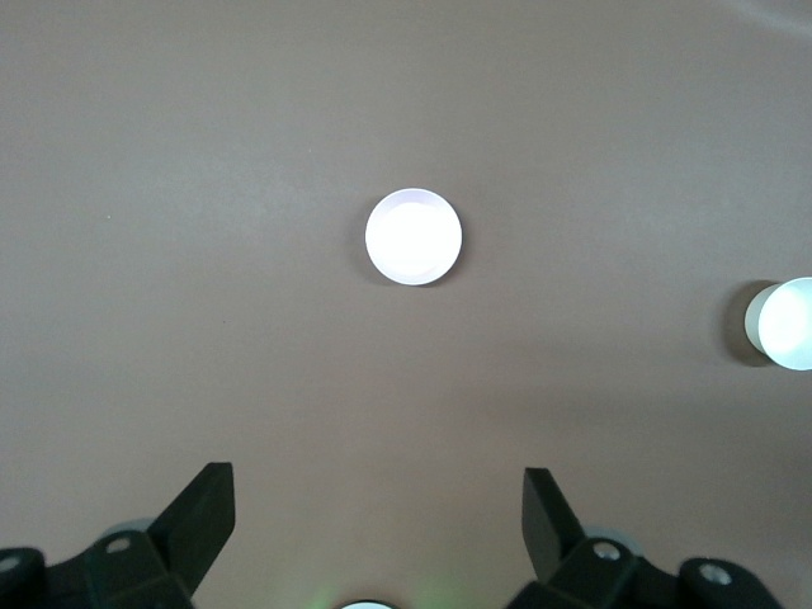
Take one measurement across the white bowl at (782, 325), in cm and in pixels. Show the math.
Actual span ≈ 10.3 cm
Edges: (777, 283), (777, 364)
Span in pixels = 364 - 283 = 81 px
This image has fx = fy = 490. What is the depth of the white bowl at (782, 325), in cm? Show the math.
Depth = focal length × actual span / span in pixels = 490 × 10.3 / 81 = 62.3 cm
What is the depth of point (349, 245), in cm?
65.8
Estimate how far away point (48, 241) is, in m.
0.660
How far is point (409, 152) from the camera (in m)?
0.645
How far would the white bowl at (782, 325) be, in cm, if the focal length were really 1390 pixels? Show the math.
Depth = focal length × actual span / span in pixels = 1390 × 10.3 / 81 = 176.8 cm
